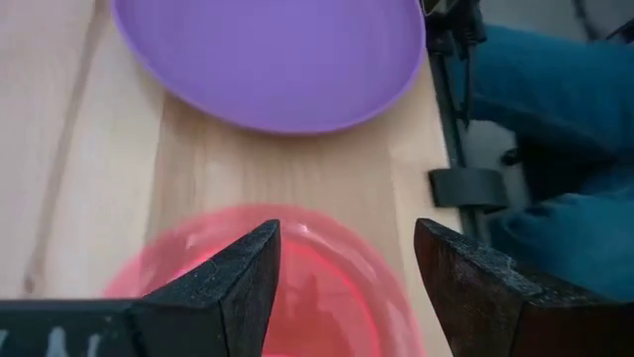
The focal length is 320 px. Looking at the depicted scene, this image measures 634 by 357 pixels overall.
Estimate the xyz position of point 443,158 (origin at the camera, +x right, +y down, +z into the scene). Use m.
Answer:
(0.087, -0.017, 0.225)

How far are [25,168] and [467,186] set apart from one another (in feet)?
0.821

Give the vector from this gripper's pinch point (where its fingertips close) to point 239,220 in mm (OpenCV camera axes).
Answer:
(-54, 2, 65)

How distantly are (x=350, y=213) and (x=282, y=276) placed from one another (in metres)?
0.054

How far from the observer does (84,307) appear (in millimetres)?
35

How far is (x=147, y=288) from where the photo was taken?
0.153 metres

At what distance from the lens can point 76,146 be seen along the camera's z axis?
0.166m

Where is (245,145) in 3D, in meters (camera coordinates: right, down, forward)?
(-0.044, -0.022, 0.190)

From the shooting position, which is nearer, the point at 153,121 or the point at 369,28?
the point at 153,121

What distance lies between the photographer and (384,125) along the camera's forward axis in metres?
0.222

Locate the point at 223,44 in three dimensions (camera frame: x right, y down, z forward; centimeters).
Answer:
(-6.1, -8.8, 20.4)

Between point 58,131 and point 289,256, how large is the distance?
0.453 feet

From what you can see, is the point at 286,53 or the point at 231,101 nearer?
the point at 231,101

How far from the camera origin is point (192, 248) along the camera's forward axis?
16.4 cm

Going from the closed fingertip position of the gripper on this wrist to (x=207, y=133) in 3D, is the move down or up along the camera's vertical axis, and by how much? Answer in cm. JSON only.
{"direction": "up", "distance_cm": 4.7}

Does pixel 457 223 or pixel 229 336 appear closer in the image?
pixel 229 336

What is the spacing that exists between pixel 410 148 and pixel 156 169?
15.9cm

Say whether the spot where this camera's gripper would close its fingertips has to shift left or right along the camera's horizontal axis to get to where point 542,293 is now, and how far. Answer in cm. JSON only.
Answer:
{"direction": "right", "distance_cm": 3.1}

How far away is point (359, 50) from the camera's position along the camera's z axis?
0.229 m

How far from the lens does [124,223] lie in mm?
160

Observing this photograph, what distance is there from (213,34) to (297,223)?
132 mm

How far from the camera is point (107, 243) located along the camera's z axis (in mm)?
155

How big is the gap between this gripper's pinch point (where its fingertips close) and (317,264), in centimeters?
7.1

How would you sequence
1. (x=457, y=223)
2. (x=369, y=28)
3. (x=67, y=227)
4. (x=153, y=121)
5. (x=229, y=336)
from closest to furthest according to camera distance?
(x=229, y=336), (x=67, y=227), (x=153, y=121), (x=457, y=223), (x=369, y=28)

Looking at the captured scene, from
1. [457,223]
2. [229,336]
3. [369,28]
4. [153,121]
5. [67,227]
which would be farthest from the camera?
[369,28]

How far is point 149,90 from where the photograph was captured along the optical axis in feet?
0.613

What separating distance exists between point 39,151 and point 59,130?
1.4cm
